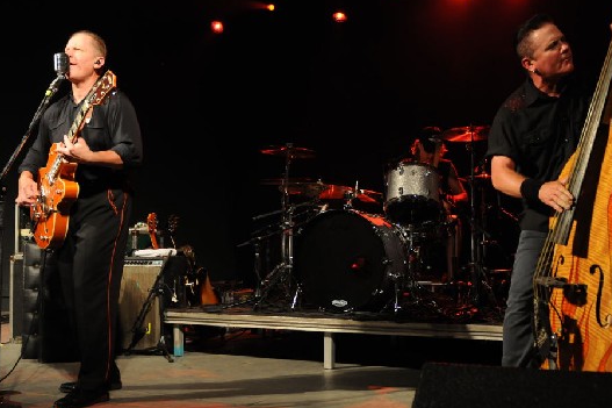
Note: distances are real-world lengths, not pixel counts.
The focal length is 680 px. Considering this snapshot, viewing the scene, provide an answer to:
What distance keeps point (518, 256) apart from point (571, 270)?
0.66m

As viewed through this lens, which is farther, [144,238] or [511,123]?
[144,238]

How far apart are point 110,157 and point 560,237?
251 cm

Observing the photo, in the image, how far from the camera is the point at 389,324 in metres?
5.28

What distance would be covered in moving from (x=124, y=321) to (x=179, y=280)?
622mm

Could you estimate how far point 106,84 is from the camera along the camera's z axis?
4.05 metres

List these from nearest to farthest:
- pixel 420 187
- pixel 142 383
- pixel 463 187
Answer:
pixel 142 383 < pixel 420 187 < pixel 463 187

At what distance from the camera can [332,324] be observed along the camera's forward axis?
5.46 meters

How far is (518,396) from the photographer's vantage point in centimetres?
138

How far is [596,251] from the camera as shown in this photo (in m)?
2.21

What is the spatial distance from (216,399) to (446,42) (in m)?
6.71

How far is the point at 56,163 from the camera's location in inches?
155

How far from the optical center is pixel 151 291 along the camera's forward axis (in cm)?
607

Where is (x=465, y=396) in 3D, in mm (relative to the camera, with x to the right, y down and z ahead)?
(333, 403, 1425)

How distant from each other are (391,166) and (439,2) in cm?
366

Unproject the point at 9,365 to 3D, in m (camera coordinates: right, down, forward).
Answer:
(-2.35, 1.28, 5.39)

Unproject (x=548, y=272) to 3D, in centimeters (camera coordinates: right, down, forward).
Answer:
(87, 24, 244)

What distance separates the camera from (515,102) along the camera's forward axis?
10.1 ft

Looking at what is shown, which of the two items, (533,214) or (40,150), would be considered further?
(40,150)

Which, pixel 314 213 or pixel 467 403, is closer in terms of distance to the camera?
pixel 467 403

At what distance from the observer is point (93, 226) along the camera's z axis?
12.8ft

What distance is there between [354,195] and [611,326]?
4940 millimetres

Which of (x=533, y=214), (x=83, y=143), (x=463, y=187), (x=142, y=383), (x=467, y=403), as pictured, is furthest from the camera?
(x=463, y=187)
